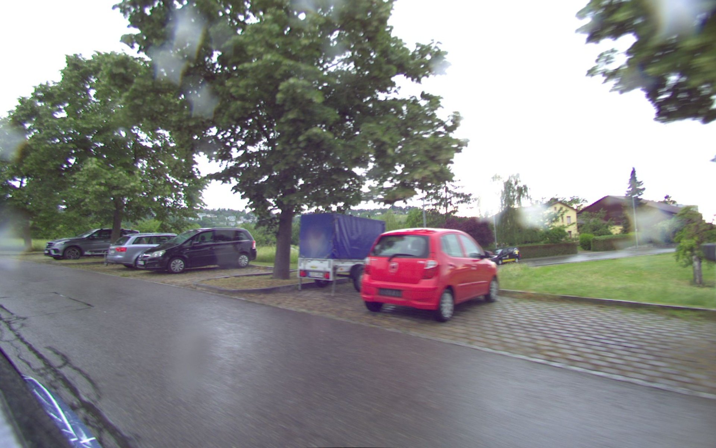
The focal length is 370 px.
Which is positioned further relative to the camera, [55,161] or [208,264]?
[55,161]

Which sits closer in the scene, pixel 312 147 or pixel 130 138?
pixel 312 147

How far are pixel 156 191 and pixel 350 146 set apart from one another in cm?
1582

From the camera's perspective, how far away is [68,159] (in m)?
17.2

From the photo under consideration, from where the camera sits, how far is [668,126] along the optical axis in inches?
203

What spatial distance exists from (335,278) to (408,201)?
8.21 feet

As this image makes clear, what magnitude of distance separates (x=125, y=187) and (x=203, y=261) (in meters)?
4.97

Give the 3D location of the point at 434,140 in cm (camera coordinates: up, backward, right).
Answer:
(170, -786, 173)

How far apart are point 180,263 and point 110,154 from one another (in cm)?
861

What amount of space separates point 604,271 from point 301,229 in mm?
32099

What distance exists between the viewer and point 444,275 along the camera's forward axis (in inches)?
234

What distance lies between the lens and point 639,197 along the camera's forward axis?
6053 cm

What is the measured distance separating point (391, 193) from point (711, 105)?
15.9 feet

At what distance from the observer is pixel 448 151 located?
809 cm

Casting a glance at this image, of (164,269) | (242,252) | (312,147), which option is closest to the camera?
(312,147)

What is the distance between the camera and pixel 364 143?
25.6 feet

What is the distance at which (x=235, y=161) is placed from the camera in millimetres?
9995

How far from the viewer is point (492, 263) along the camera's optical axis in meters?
7.77

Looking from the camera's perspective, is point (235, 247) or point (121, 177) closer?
point (235, 247)

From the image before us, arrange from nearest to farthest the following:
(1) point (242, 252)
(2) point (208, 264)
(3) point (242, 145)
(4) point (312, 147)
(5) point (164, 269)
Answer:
(4) point (312, 147) < (3) point (242, 145) < (5) point (164, 269) < (2) point (208, 264) < (1) point (242, 252)

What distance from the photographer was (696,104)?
4857 millimetres

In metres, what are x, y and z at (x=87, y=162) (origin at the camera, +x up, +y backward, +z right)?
(2.72, -17.20, -12.23)

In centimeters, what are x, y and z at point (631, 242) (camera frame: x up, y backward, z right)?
(-298, -5674, 4253)
